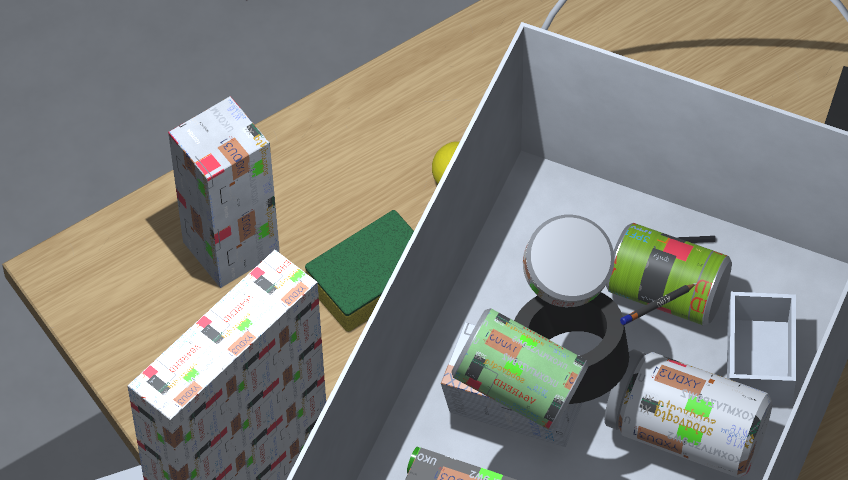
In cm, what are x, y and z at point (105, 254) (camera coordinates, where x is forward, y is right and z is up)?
(341.7, -32.6, -1.5)

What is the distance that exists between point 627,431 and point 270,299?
0.43 meters

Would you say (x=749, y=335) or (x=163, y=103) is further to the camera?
(x=163, y=103)

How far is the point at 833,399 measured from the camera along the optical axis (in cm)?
331.4

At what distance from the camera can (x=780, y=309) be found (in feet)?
10.95

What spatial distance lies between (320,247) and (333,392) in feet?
1.22

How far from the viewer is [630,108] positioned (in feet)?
10.93

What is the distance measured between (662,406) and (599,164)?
0.33 m

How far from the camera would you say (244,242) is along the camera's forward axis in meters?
3.36

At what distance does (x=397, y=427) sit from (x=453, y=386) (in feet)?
0.31

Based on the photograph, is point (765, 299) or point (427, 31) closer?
point (765, 299)

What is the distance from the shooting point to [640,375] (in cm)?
322.7

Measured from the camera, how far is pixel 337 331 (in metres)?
3.36

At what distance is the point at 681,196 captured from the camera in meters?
3.42

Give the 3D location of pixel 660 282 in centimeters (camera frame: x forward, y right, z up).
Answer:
(331.4, 23.5, -4.2)

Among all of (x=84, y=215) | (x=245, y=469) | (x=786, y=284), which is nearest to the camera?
(x=245, y=469)

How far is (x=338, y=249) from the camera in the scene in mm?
3373
